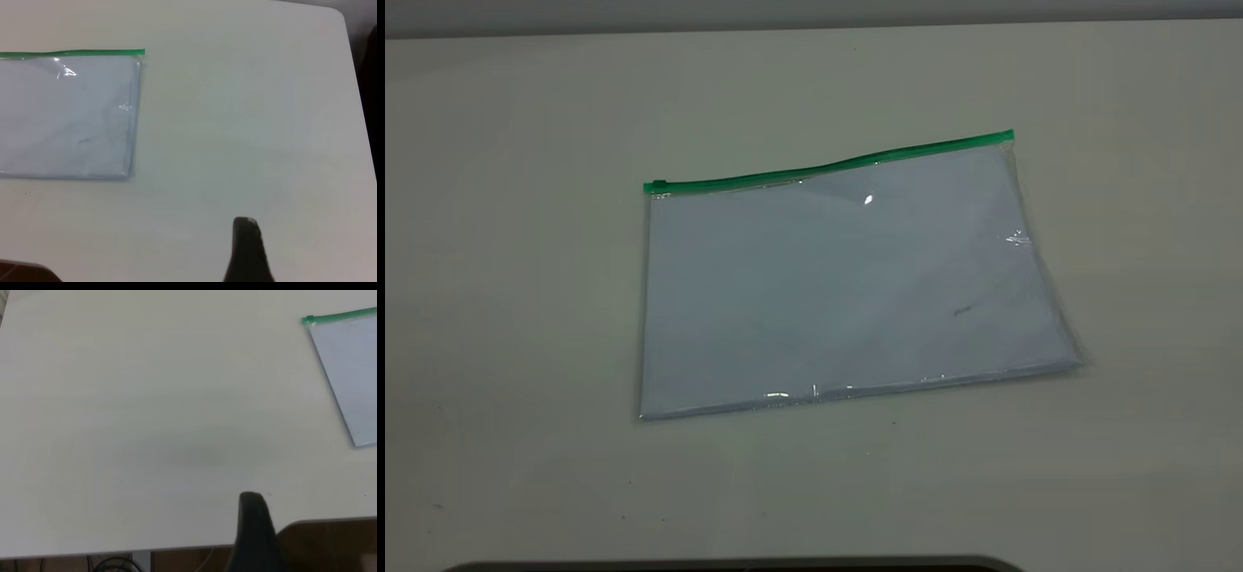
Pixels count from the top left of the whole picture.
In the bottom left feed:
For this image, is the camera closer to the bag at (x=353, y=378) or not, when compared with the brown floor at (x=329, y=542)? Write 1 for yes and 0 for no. 1
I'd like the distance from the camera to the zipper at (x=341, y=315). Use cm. The zipper at (x=341, y=315) sits about 59.2 centimetres away.
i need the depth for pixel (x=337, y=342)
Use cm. That's 57.0 centimetres.
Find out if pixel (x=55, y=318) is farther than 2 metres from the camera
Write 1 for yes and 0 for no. 0
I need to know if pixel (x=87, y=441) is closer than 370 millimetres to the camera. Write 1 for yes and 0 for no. 0
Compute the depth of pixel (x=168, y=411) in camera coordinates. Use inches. Its depth is about 21.0 inches.
